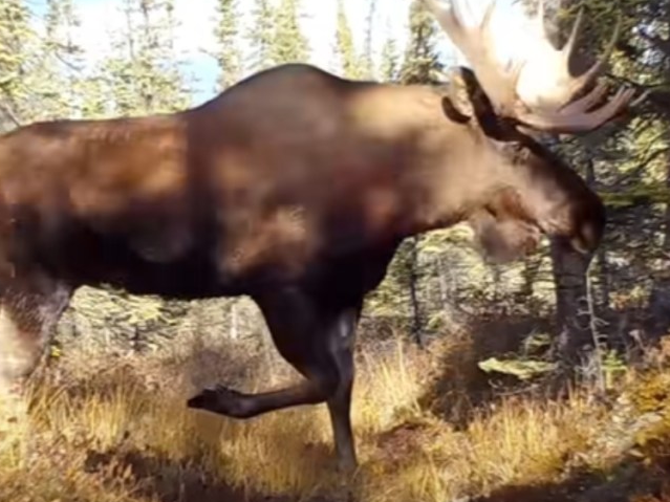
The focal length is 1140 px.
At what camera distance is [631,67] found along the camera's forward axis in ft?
31.5

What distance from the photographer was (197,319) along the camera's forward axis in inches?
919

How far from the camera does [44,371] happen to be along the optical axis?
8.46m

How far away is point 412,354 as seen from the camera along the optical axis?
1144 centimetres

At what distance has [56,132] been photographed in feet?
20.5

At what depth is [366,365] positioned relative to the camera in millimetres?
10865

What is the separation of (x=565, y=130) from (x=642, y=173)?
13.7 ft

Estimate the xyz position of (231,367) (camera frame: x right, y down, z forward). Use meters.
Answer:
(-1.08, 1.21, 11.85)

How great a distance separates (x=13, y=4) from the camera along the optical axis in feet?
56.7

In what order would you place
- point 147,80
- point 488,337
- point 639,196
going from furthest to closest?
point 147,80 → point 488,337 → point 639,196

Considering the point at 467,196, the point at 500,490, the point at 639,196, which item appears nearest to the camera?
the point at 500,490

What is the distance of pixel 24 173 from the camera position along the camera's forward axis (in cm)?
604

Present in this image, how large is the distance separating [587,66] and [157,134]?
149 inches

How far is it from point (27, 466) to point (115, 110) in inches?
1189

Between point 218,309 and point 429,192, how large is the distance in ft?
89.0

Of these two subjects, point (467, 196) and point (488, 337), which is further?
point (488, 337)

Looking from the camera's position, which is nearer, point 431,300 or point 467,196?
point 467,196

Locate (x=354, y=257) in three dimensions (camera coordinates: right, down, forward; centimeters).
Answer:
(11, 3, 613)

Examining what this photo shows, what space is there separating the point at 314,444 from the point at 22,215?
2713 millimetres

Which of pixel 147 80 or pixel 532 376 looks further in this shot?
pixel 147 80

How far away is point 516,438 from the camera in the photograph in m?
6.73

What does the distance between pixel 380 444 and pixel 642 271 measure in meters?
3.07

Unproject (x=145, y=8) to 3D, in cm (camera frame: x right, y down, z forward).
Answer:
(-850, -1085, 5081)
